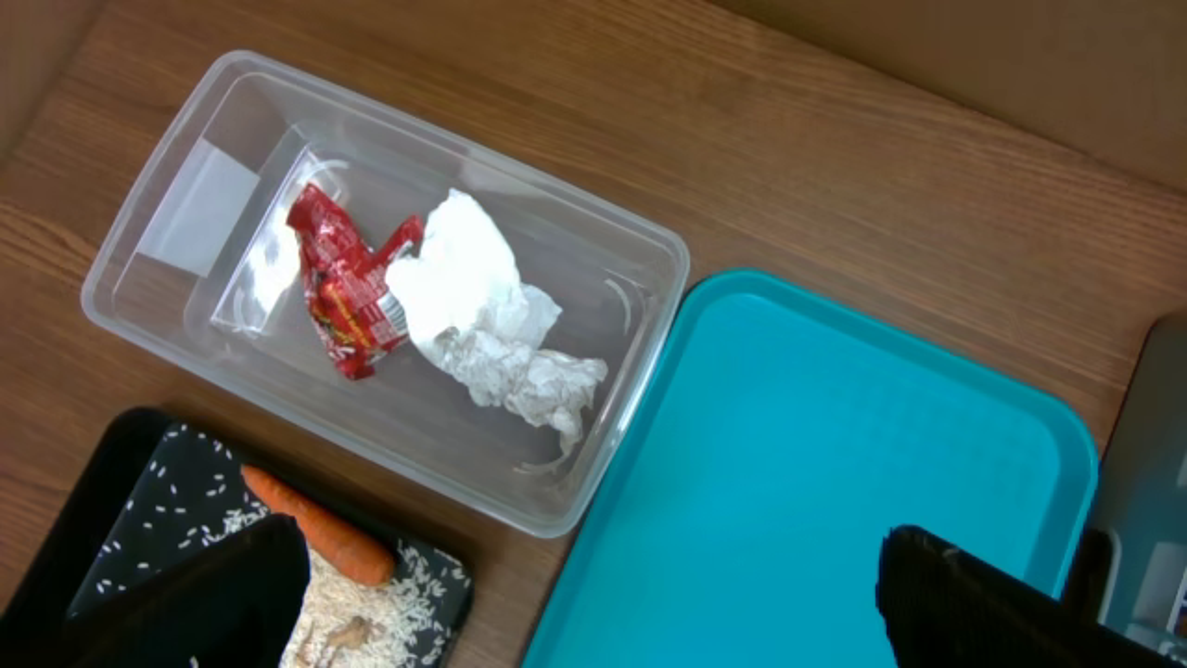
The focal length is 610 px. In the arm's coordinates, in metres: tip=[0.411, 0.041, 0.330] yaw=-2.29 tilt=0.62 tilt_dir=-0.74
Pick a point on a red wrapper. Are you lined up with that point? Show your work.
Red wrapper: pixel (357, 312)
Where the gripper would land if lowered vertically: (588, 463)
Error right in the image ≈ -0.158 m
Error up in the image ≈ 0.098 m
Image right, in the arm's axes = (cos(yaw), sin(yaw)) = (cos(-2.29), sin(-2.29)) = (-0.659, -0.752)
Image up, in the arm's axes = (-sin(yaw), cos(yaw)) = (0.752, -0.659)
Move = error right × image right + error up × image up = -0.158 × (-0.659, -0.752) + 0.098 × (0.752, -0.659) = (0.178, 0.054) m
New position = tip + move = (0.411, 0.041) + (0.178, 0.054) = (0.589, 0.095) m
Length of the move = √(0.178² + 0.054²) = 0.186 m
Lined up (within 0.02 m)? 0.186 ≥ 0.02, so no
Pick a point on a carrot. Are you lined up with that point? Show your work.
Carrot: pixel (347, 548)
Where the gripper would land if lowered vertically: (588, 463)
Error right in the image ≈ -0.159 m
Error up in the image ≈ -0.058 m
Image right, in the arm's axes = (cos(yaw), sin(yaw)) = (cos(-2.29), sin(-2.29)) = (-0.659, -0.752)
Image up, in the arm's axes = (-sin(yaw), cos(yaw)) = (0.752, -0.659)
Move = error right × image right + error up × image up = -0.159 × (-0.659, -0.752) + (-0.058) × (0.752, -0.659) = (0.061, 0.158) m
New position = tip + move = (0.411, 0.041) + (0.061, 0.158) = (0.472, 0.199) m
Length of the move = √(0.061² + 0.158²) = 0.169 m
Lined up (within 0.02 m)? 0.169 ≥ 0.02, so no
